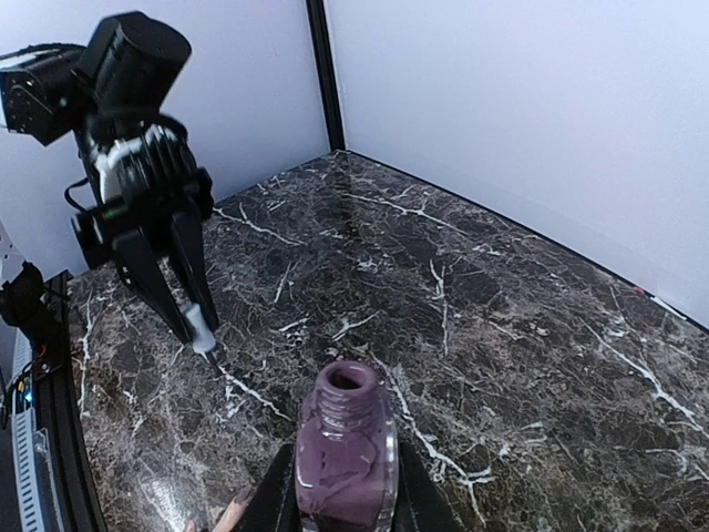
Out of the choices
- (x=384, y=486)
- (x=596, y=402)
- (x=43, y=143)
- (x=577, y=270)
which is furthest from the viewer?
(x=577, y=270)

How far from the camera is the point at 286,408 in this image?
1.269 ft

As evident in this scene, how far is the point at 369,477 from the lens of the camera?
66 millimetres

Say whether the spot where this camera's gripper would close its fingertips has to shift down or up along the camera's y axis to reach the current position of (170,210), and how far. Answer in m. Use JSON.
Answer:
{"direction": "up", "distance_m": 0.088}

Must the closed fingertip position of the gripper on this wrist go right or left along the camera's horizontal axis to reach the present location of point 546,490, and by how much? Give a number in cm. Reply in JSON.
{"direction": "right", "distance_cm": 18.6}

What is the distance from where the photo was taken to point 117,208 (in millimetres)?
201

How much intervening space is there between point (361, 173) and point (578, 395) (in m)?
0.602

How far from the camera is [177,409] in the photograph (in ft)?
1.296

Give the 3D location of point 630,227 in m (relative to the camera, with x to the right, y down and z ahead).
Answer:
(0.413, -0.056, 0.437)

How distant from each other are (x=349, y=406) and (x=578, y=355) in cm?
41.9

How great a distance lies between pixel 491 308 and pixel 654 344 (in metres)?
0.230

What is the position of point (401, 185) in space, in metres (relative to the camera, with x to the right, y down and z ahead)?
(0.114, -0.160, 0.731)

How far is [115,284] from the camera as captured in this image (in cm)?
60.4

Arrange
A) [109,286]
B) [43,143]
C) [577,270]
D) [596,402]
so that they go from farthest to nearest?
1. [109,286]
2. [577,270]
3. [596,402]
4. [43,143]

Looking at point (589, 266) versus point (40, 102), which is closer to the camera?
point (40, 102)

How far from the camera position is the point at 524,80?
0.475 meters

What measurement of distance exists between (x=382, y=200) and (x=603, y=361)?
0.466 m

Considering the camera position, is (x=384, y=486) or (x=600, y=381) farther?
(x=600, y=381)

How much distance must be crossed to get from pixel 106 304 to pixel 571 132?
0.786 meters

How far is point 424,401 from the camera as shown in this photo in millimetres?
372

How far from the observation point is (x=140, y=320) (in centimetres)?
52.1

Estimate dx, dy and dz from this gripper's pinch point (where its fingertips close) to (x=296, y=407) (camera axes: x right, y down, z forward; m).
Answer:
(-0.051, 0.098, 0.293)

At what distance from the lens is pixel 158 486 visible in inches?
12.58

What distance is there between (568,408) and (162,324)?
538 millimetres

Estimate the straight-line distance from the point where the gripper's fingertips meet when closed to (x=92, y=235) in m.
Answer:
0.202

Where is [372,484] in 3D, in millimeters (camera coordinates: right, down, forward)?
(6, 43, 66)

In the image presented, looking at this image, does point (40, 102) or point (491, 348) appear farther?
point (491, 348)
